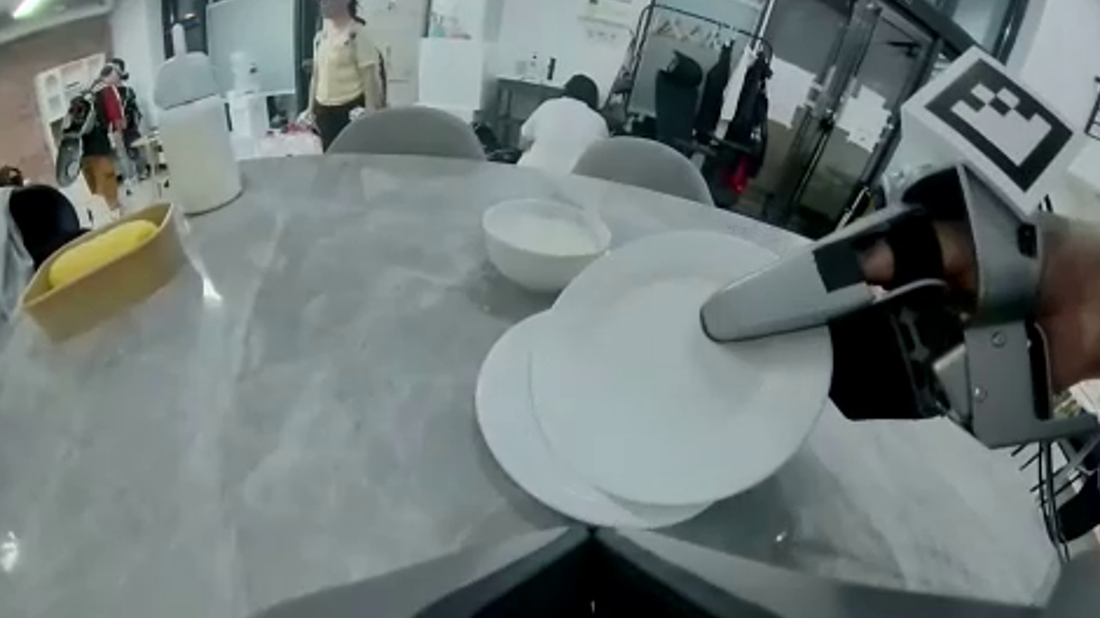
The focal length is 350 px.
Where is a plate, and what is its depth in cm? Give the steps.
Position in the image: (661, 415)
Edges: (601, 261), (754, 483)
Span in the image = √((754 − 601)² + (483 − 261)²) = 270 px
Actual span ≈ 13.1 cm
Depth = focal length × actual span / span in the image = 350 × 13.1 / 270 = 17.0 cm
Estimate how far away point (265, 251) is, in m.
0.25
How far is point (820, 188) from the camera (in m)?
2.85
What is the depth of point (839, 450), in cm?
22.0
